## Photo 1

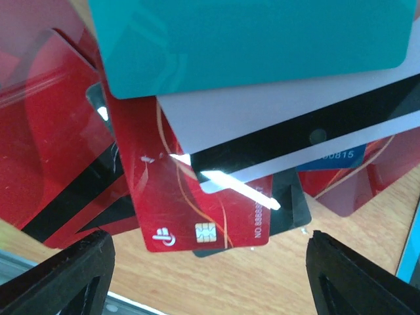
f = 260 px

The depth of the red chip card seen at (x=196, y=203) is 0.104 m.
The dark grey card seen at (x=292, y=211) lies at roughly 0.107 m from the camera.
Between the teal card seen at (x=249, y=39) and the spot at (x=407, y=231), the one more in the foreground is the teal card seen at (x=249, y=39).
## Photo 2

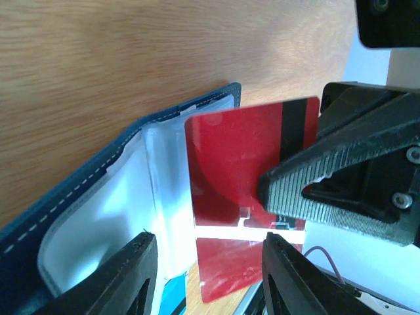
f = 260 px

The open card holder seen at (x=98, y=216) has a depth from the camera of 0.097 m.
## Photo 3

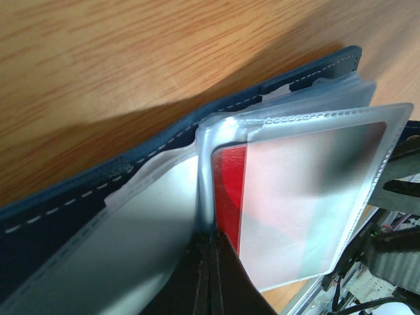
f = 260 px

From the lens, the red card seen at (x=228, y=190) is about 0.080 m away.
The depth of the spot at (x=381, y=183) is 0.105 m.
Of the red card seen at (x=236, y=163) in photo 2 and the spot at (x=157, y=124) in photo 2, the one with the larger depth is the spot at (x=157, y=124) in photo 2.
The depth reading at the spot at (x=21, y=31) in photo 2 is 0.066 m.
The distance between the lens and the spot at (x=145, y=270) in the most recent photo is 0.076 m.
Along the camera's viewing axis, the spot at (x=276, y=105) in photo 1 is 0.084 m out.
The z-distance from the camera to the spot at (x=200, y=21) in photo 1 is 0.071 m.
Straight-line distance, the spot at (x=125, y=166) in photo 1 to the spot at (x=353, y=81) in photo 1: 0.083 m.
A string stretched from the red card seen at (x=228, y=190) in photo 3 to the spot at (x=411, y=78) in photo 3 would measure 0.181 m.
